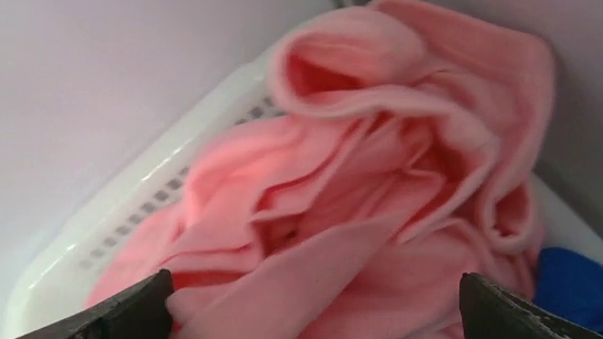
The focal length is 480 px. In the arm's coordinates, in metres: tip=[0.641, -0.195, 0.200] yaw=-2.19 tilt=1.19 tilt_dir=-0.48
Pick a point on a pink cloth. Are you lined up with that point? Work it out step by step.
Pink cloth: pixel (358, 198)
Spot straight below the gripper: (315, 281)
Offset right in the image ≈ 0.012 m
Offset up in the image ≈ 0.030 m
Image right, in the arm's axes = (cos(yaw), sin(yaw)) = (cos(-2.19), sin(-2.19)) = (-0.580, -0.814)
Image up, in the arm's axes = (-sin(yaw), cos(yaw)) = (0.814, -0.580)
Move = offset right · image right + offset up · image up = 0.012 · (-0.580, -0.814) + 0.030 · (0.814, -0.580) = (0.017, -0.027) m
Goal = tip + move = (0.641, -0.195) + (0.017, -0.027) = (0.658, -0.222) m
Length of the move = √(0.017² + (-0.027)²) = 0.032 m
Lined up (within 0.02 m)? 0.032 ≥ 0.02, so no
